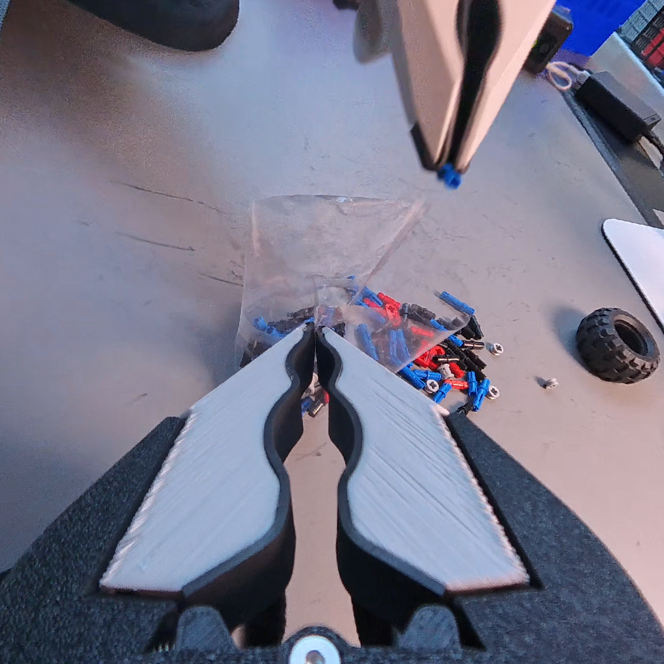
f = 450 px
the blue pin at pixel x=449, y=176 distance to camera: 15.9cm.
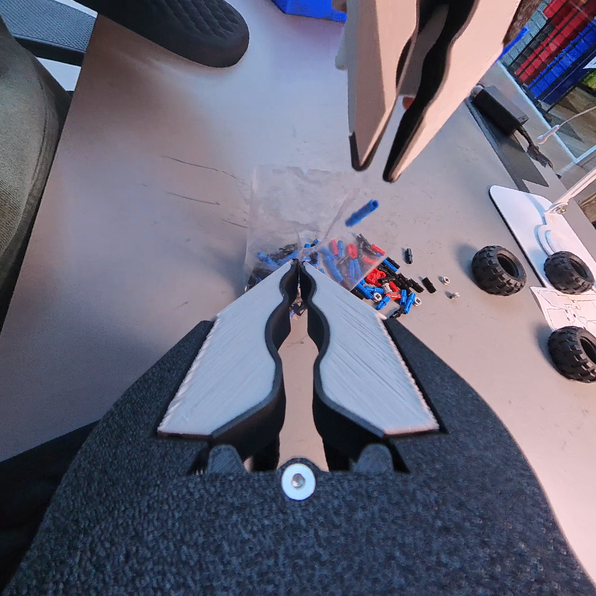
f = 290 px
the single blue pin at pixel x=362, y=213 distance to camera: 17.6cm.
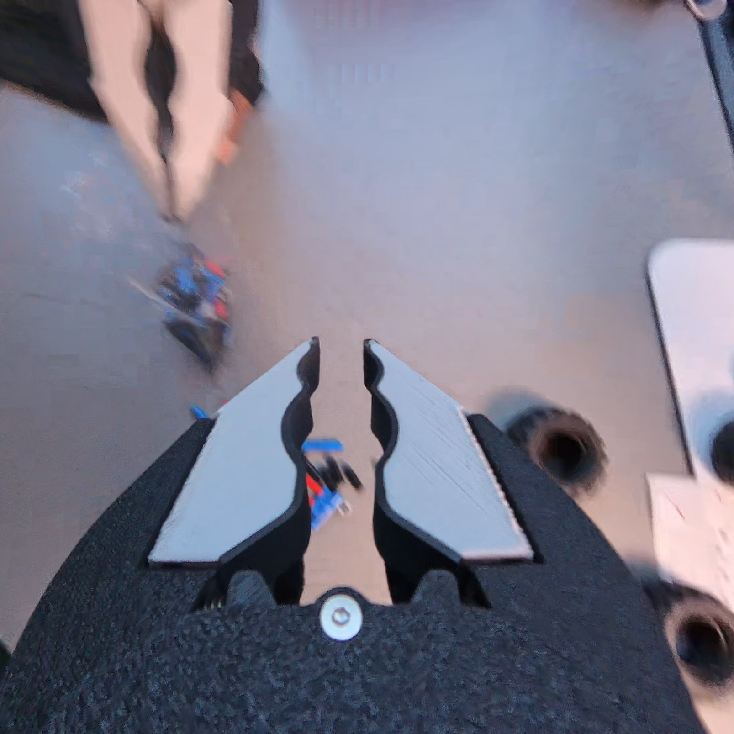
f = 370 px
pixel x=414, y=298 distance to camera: 25.4cm.
